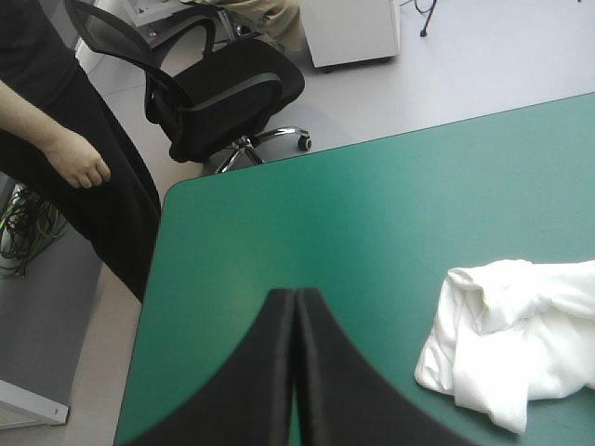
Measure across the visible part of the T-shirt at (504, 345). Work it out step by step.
True span: about 17.8 cm
Endpoints: (504, 260), (504, 427)
Span in pixels = 427 - 260 = 167 px
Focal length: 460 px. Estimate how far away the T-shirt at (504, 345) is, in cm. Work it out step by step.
Depth = focal length * true span / span in pixels = 460 * 17.8 / 167 = 49.0 cm
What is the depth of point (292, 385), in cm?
9.3
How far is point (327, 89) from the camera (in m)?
2.089
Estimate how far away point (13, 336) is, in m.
1.871
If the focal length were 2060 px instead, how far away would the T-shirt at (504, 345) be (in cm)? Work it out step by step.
Depth = focal length * true span / span in pixels = 2060 * 17.8 / 167 = 219.6 cm
